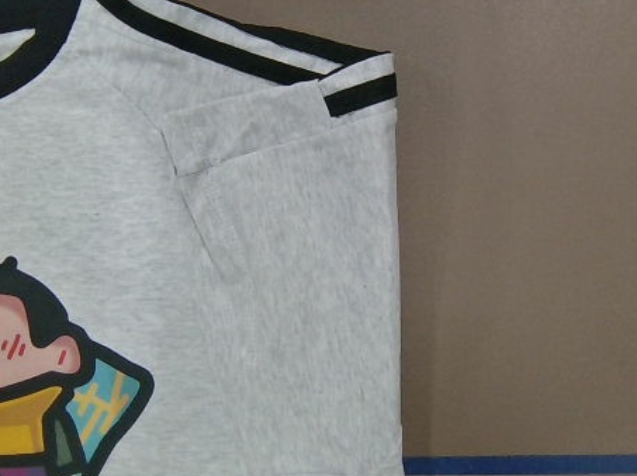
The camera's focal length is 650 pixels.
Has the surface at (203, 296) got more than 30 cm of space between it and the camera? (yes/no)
Yes.
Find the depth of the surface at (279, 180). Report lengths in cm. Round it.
36 cm.
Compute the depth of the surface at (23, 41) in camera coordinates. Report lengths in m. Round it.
0.39 m.
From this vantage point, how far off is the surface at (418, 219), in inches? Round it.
14 in.
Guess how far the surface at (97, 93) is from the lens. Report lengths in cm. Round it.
38 cm.
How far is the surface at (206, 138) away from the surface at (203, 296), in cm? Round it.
9 cm.
